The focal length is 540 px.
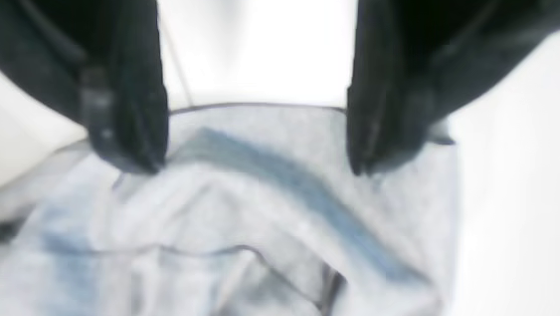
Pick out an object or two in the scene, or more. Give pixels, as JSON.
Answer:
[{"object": "t-shirt", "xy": [218, 283]}]

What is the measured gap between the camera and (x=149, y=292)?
0.820 ft

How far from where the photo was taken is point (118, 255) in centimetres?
24.5

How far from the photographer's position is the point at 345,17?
208mm

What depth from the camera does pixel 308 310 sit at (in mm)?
248
